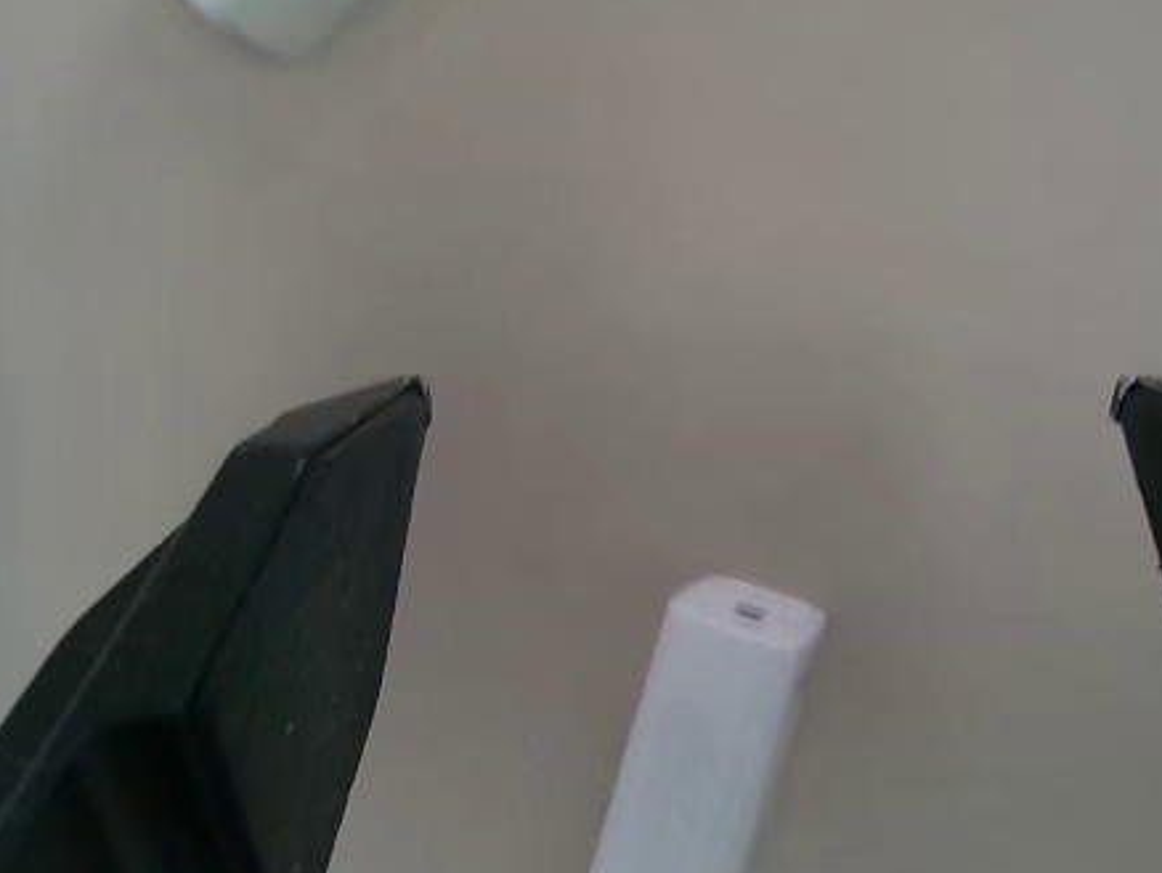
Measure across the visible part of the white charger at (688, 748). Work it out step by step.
Real span ≈ 2.3 cm
Opposite edges: (629, 731), (776, 775)
Apparent span = √((776 − 629)² + (775 − 731)²) = 153 px
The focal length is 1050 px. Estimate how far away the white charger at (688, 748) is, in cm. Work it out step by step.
Depth = focal length × real span ÷ apparent span = 1050 × 2.3 ÷ 153 = 15.8 cm
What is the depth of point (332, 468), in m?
0.078
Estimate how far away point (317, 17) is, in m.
0.228
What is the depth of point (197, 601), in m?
0.064
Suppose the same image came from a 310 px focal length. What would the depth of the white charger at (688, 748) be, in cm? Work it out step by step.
Depth = focal length × real span ÷ apparent span = 310 × 2.3 ÷ 153 = 4.7 cm
